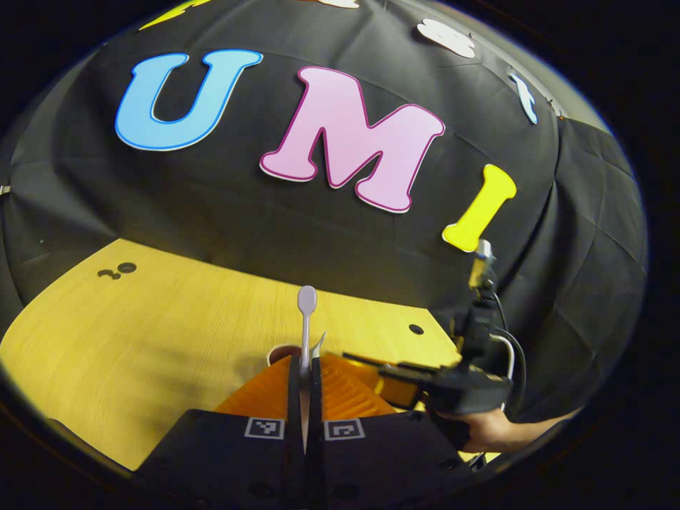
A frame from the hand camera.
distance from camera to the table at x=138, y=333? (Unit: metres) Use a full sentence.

The table at x=138, y=333 is at a depth of 0.265 m.

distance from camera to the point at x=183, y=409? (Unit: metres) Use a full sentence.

The point at x=183, y=409 is at a depth of 0.192 m.

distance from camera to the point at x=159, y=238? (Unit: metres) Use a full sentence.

The point at x=159, y=238 is at a depth of 0.474 m.

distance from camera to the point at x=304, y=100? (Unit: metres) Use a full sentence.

The point at x=304, y=100 is at a depth of 0.355 m.

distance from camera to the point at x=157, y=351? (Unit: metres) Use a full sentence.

The point at x=157, y=351 is at a depth of 0.259 m.

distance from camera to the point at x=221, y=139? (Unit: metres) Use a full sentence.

The point at x=221, y=139 is at a depth of 0.366 m.

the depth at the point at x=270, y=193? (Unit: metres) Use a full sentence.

Looking through the camera, the point at x=270, y=193 is about 0.466 m away.

